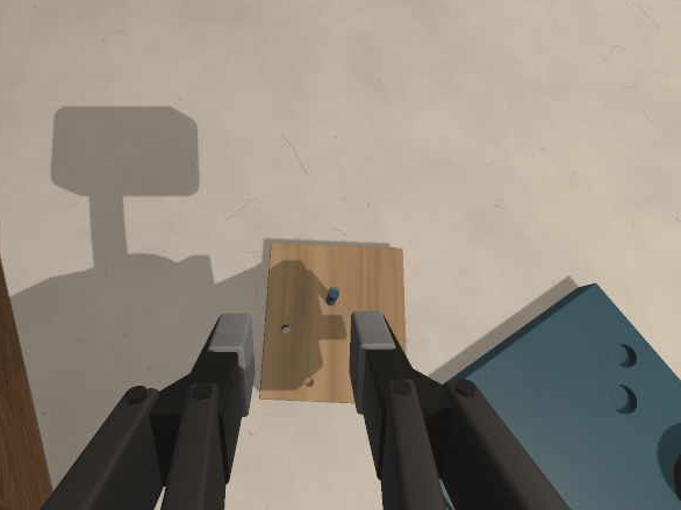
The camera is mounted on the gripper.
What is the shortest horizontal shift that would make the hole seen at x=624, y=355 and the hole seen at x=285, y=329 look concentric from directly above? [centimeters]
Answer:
16.9 cm.
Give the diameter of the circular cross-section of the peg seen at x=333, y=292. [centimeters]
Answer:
0.5 cm.
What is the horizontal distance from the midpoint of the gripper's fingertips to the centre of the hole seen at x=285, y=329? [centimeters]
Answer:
1.3 cm.
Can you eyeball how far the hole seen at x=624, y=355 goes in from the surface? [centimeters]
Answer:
0.4 cm.
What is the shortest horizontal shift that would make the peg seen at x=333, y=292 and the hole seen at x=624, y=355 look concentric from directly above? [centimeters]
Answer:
14.7 cm.
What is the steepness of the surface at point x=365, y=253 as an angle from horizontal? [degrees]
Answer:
1 degree.
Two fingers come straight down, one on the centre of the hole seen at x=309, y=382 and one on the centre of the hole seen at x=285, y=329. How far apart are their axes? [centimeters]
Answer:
2.8 cm.
